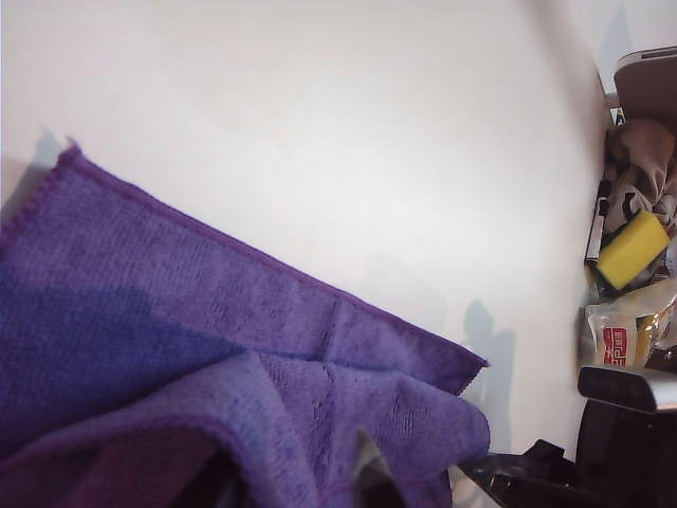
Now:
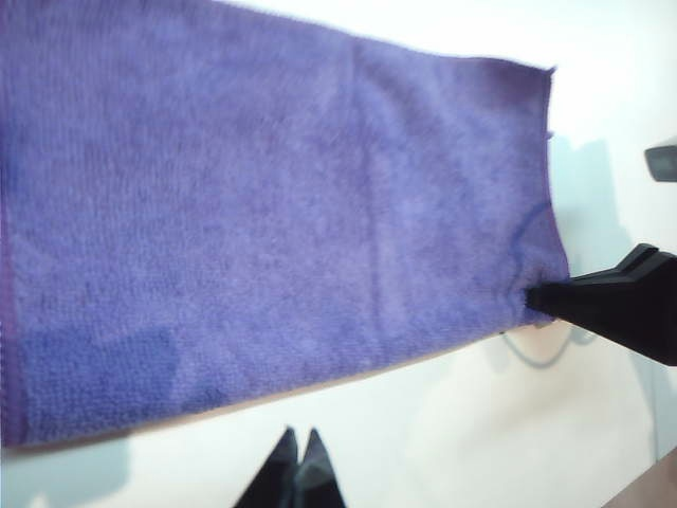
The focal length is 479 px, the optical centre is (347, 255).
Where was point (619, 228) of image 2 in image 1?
[495, 424]
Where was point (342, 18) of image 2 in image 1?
[343, 214]
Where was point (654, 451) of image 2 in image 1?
out of view
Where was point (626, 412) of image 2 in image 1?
out of view
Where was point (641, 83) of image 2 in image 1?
[536, 298]
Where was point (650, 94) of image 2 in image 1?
[539, 309]
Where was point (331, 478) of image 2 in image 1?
on the gripper
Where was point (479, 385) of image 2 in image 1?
out of view
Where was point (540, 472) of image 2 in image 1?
out of view
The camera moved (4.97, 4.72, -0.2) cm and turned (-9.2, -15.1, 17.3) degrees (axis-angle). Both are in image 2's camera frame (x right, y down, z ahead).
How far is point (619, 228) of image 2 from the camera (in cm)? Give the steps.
Match in image 1: (495, 424)
Lens distortion: small
Without the rotation = (495, 424) rotated by (9.2, 15.1, -17.3) degrees = (678, 283)
Disparity in x = 678 - 619 = 59 px
Pixels from centre = 678 - 347 = 331 px
Depth = (focal length · move right - pixels from centre · move ahead) / disparity = (479 · 4.97 - 331 · (-0.2)) / 59 = (2380.63 - (-66.2)) / 59 = 2446.83 / 59 = 41.5 cm
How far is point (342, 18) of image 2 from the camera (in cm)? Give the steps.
Match in image 1: (343, 214)
Lens distortion: small
Without the rotation = (343, 214) rotated by (9.2, 15.1, -17.3) degrees = (447, 117)
Disparity in x = 447 - 342 = 105 px
Pixels from centre = 447 - 347 = 100 px
Depth = (focal length · move right - pixels from centre · move ahead) / disparity = (479 · 4.97 - 100 · (-0.2)) / 105 = (2380.63 - (-20)) / 105 = 2400.63 / 105 = 22.9 cm
